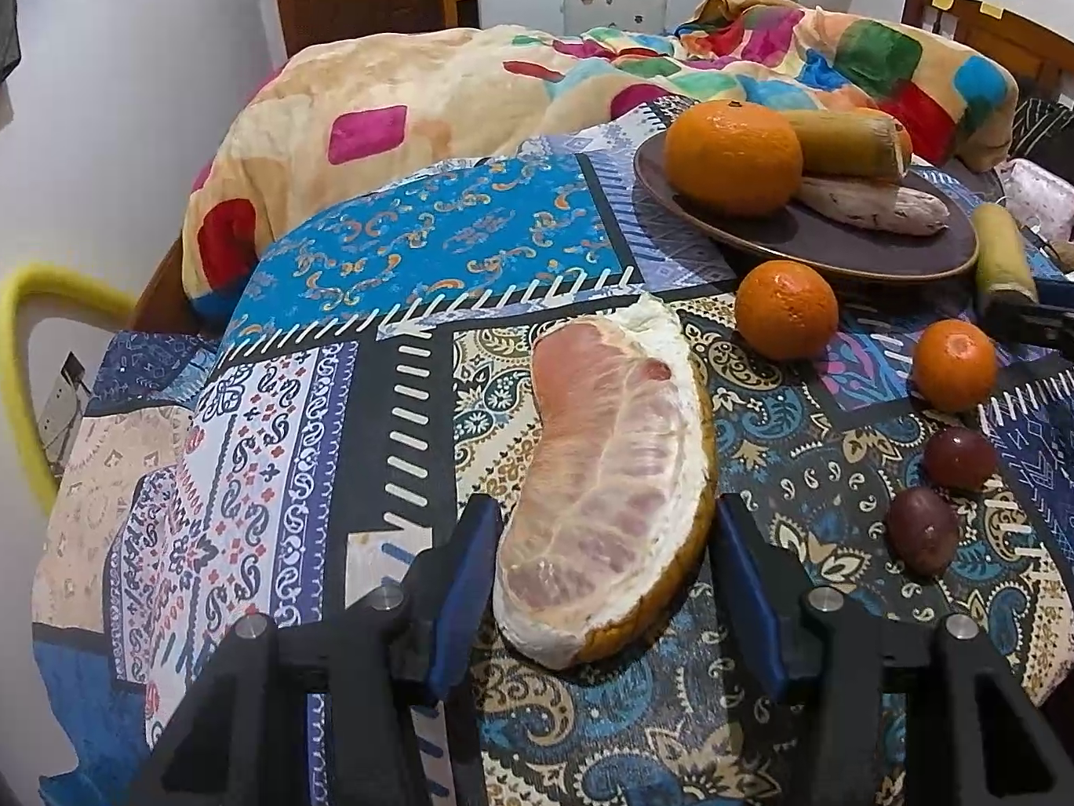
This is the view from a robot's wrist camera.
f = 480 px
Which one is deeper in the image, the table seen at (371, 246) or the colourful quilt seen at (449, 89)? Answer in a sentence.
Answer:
Between the colourful quilt and the table, the object deeper in the scene is the colourful quilt.
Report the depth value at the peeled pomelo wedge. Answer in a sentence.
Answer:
In this image, the depth of the peeled pomelo wedge is roughly 0.114 m.
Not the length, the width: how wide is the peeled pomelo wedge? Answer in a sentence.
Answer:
To grasp the peeled pomelo wedge, the gripper must open about 0.048 m.
